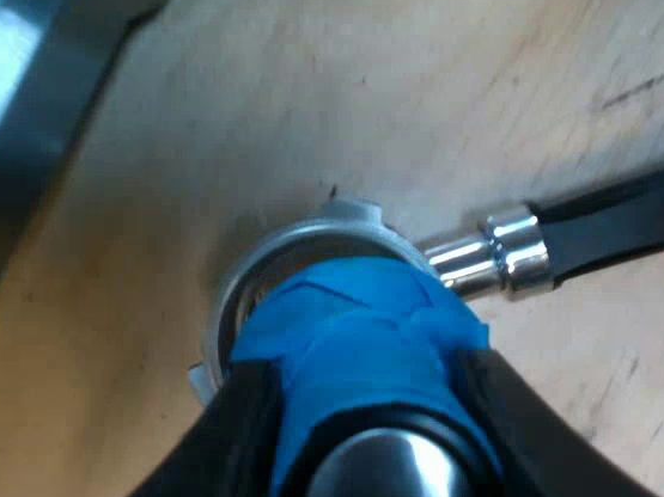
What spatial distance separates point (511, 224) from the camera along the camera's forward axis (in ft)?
0.623

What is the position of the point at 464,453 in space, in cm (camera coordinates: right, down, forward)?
(1.5, 2.3, 8.2)

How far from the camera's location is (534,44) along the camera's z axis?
0.213 m

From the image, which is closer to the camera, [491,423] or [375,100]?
[491,423]

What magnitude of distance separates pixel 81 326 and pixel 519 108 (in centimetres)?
14.0

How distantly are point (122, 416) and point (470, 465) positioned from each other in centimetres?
14.5

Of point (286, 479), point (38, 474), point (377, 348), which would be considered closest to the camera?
point (286, 479)

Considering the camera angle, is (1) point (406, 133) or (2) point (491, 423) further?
(1) point (406, 133)

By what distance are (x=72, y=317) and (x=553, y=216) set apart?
133 millimetres

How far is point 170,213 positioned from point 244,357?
9.1cm

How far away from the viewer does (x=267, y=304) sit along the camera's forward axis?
13.1cm

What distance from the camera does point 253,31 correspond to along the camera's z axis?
208 mm

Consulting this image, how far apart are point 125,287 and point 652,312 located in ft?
0.503

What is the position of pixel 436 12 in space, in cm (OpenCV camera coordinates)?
(3.0, -6.9, 21.2)

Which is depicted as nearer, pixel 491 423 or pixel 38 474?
pixel 491 423

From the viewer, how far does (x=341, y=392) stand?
8.8 centimetres

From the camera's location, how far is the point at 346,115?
0.210 metres

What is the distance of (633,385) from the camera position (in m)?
0.214

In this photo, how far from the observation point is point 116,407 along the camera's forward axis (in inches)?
8.05

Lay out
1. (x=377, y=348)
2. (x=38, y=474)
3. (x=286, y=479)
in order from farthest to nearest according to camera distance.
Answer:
(x=38, y=474), (x=377, y=348), (x=286, y=479)

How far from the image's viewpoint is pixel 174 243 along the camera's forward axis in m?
0.206

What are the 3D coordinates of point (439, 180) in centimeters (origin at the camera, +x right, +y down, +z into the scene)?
(3.1, -2.0, 21.1)

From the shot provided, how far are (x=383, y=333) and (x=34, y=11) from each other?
0.102m
